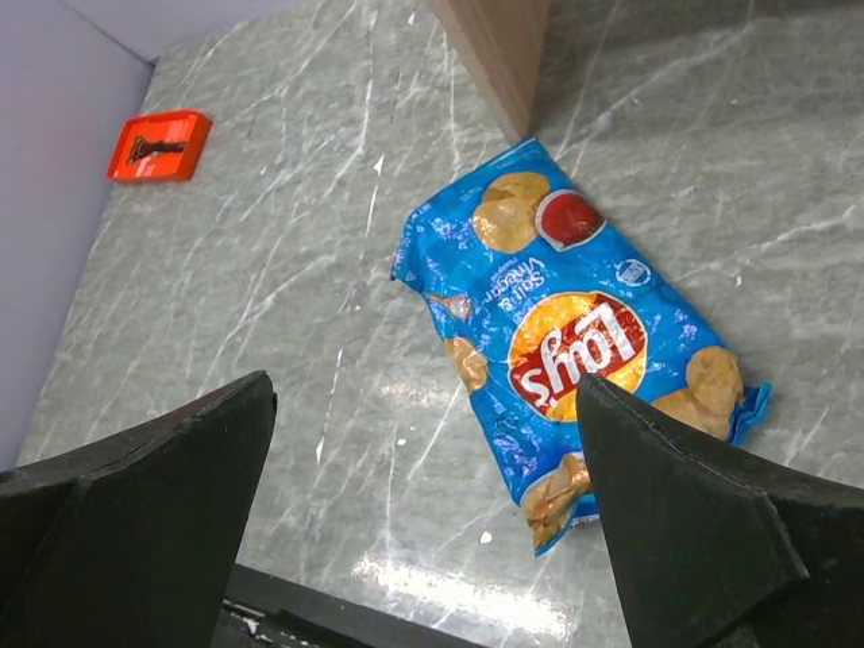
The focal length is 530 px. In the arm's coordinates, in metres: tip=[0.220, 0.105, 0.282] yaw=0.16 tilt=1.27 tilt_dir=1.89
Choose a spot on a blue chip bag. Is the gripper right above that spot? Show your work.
Blue chip bag: at (542, 297)
Spot straight below the gripper: (614, 468)
Error right in the picture ≈ -0.033 m
Error up in the picture ≈ 0.124 m
Picture right, in the arm's axes = (cos(yaw), sin(yaw)) = (cos(0.16), sin(0.16)) = (0.987, 0.159)
Picture up, in the arm's axes = (-sin(yaw), cos(yaw)) = (-0.159, 0.987)
Move = error right · picture right + error up · picture up = -0.033 · (0.987, 0.159) + 0.124 · (-0.159, 0.987) = (-0.052, 0.117) m
New position = tip + move = (0.220, 0.105) + (-0.052, 0.117) = (0.168, 0.222) m
Distance to move = √((-0.052)² + 0.117²) = 0.128 m
Lined up (within 0.02 m)? 0.128 ≥ 0.02, so no
